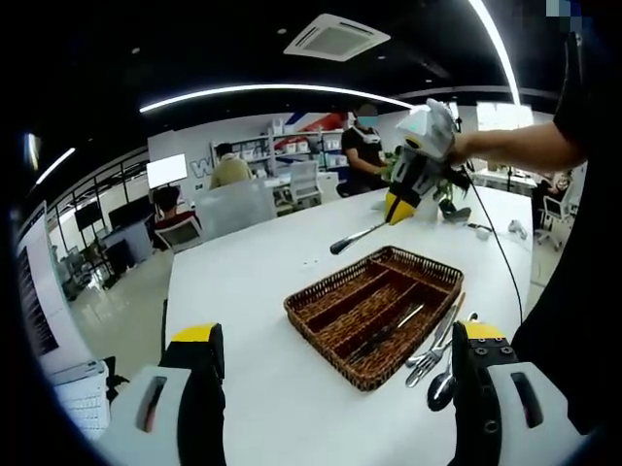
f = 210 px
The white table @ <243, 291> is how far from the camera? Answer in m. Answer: The white table @ <243, 291> sits 0.535 m from the camera.
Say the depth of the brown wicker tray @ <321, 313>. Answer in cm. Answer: The brown wicker tray @ <321, 313> appears at a camera distance of 38.1 cm.
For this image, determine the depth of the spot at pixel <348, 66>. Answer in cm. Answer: From where the picture was taken, the spot at pixel <348, 66> is about 291.2 cm away.
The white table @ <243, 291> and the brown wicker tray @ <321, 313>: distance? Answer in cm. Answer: The direct distance between the white table @ <243, 291> and the brown wicker tray @ <321, 313> works out to 27.6 cm.
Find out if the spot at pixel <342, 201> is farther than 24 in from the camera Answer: Yes.
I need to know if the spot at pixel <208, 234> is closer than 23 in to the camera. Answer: No.
